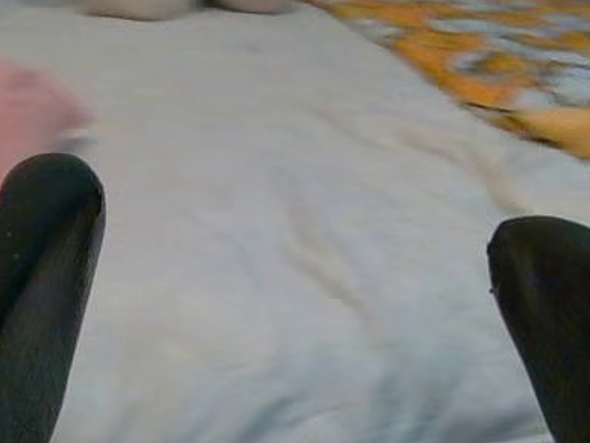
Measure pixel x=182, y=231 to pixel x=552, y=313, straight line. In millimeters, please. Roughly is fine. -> 488 mm
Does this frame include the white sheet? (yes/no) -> Yes
